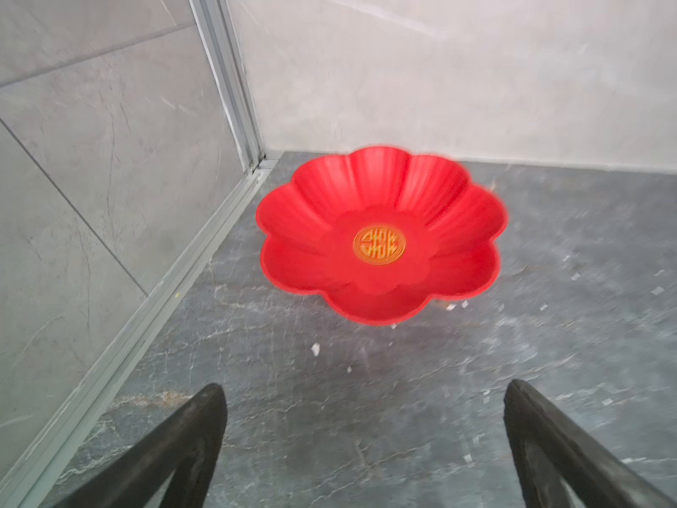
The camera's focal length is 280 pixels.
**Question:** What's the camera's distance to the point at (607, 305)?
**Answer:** 24.8 cm.

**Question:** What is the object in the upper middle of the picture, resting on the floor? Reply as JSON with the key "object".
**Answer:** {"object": "red flower-shaped dish"}

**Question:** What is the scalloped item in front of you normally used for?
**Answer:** It is normally used for holding and serving snacks, sweets or fruit.

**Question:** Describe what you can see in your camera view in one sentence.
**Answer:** A red, petal-edged dish with a gold emblem in its centre sits on a dark grey marbled surface near pale walls, with two dark gripper fingers at the bottom of the view.

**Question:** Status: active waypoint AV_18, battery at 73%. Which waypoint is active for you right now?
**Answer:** Waypoint AV_18.

